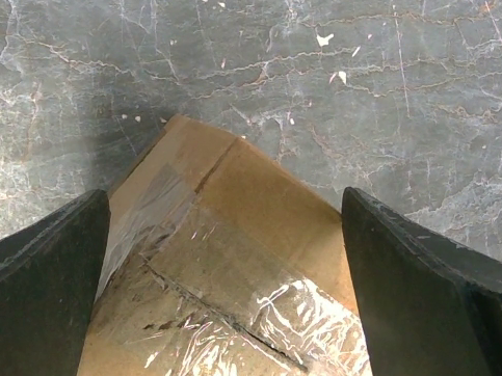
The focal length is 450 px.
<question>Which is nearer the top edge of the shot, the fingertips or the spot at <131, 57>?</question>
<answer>The spot at <131, 57> is nearer the top of the shot than the fingertips.</answer>
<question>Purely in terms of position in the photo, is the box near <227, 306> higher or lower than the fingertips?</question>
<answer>In the photo, the box near <227, 306> appears lower than the fingertips.</answer>
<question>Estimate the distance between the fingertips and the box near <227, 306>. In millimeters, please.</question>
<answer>That's about 33 millimeters.</answer>
